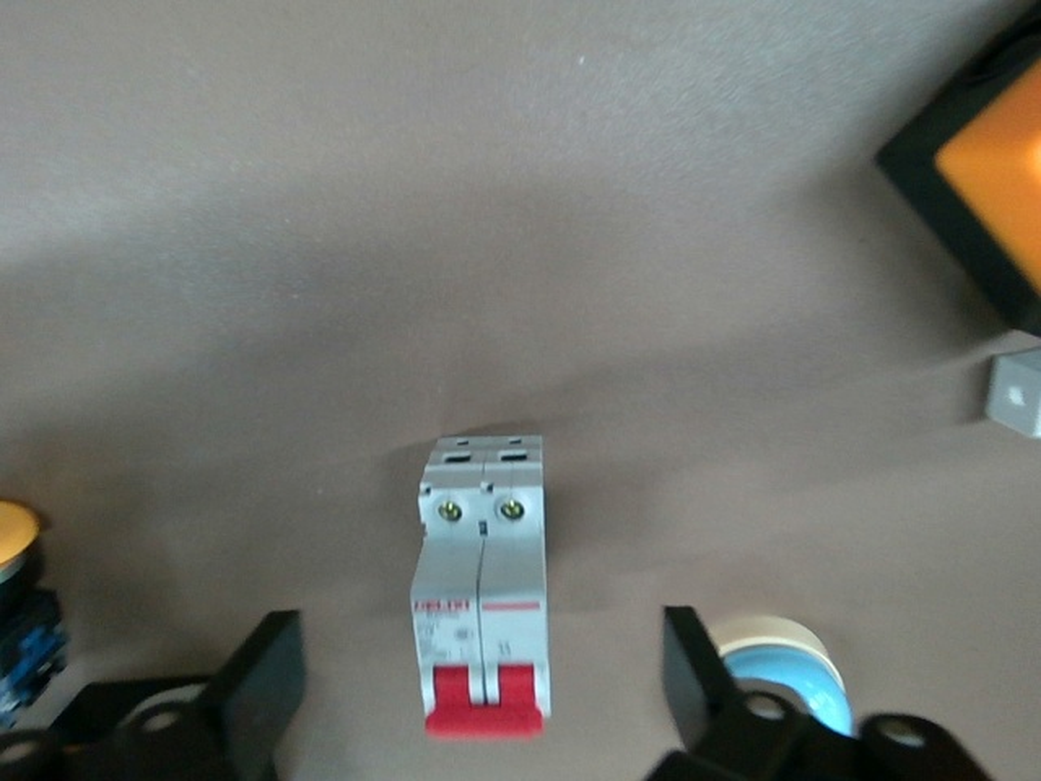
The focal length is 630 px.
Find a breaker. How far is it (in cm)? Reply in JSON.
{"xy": [485, 586], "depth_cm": 17.3}
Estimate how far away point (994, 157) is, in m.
0.135
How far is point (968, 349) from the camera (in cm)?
20.4
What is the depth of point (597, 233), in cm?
19.7
